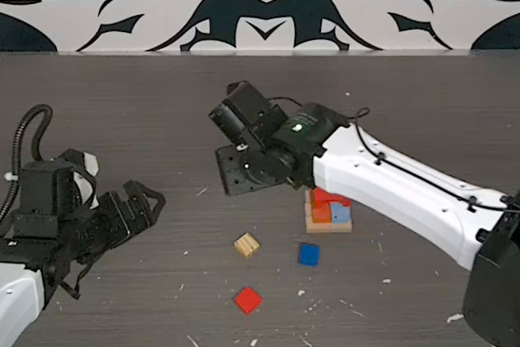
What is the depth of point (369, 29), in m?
1.244
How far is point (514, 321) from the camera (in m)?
0.506
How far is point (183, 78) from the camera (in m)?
1.265
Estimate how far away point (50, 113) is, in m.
0.719
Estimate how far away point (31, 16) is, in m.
1.207
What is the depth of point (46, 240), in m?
0.637
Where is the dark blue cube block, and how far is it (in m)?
(311, 255), 0.949 m
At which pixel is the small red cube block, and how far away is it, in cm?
(247, 300), 89.6 cm
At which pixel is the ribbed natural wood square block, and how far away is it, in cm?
(246, 244), 94.7 cm
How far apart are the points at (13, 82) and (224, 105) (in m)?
0.741
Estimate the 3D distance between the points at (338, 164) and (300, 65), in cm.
70.1
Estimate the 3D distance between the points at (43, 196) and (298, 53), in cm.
74.0
